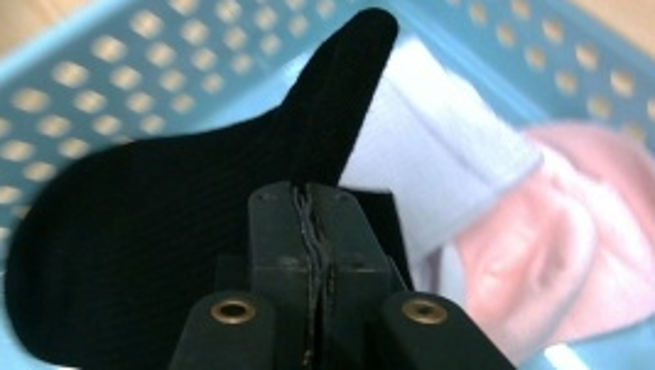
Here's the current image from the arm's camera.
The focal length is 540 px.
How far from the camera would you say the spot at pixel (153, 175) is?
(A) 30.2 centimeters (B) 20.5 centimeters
B
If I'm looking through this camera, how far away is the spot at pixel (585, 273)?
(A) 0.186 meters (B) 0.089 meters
A
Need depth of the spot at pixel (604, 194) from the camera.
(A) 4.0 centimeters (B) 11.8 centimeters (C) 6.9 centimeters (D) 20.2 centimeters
D
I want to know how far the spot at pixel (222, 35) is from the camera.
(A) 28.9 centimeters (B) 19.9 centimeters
B
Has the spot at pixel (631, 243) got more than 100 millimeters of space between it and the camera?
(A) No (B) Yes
B
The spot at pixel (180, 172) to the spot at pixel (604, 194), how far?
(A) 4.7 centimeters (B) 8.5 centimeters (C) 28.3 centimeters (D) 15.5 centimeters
D
